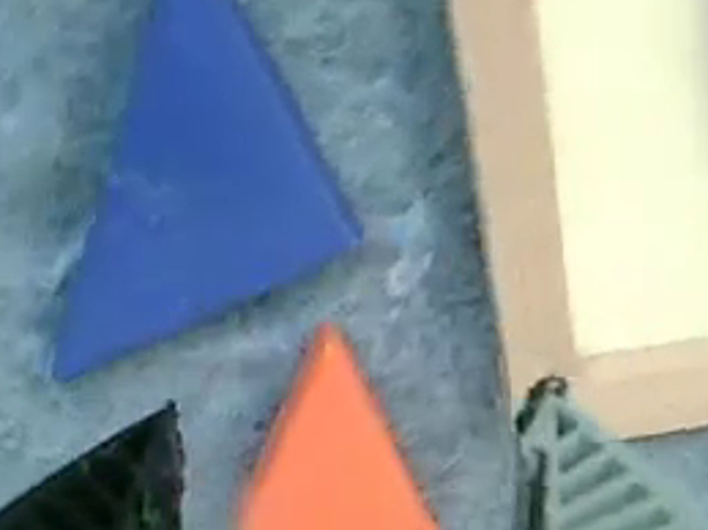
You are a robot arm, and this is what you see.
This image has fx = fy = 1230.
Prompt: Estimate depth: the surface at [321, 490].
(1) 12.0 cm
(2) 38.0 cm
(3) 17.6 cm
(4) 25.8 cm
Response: 3

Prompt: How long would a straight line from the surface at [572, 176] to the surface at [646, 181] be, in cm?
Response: 1.0 cm

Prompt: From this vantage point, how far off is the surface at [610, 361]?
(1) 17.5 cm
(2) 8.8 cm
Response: 1

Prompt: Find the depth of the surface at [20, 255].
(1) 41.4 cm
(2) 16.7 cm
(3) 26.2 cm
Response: 2

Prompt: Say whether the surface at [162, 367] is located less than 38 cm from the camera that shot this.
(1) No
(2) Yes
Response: 2

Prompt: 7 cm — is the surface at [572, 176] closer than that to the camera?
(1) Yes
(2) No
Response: 2

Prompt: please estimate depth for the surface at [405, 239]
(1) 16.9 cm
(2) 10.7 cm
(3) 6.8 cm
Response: 1

